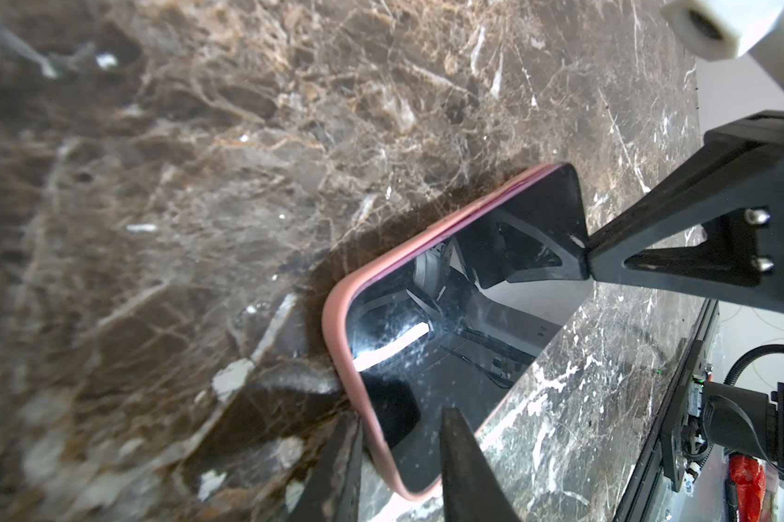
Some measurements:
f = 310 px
**Question:** Tell me the sideways distance I'd have to cover to line up with the pink phone case at pixel (x=341, y=339). Answer in meters.
**Answer:** Left by 0.016 m

**Question:** Which direction, up or down in its own view, must the hand go to point right at the pink phone case at pixel (x=341, y=339)?
**Answer:** Up

**Question:** how far in front of the tool tip is the pink phone case at pixel (x=341, y=339), along the approach
Answer in meters.
**Answer:** ~0.006 m

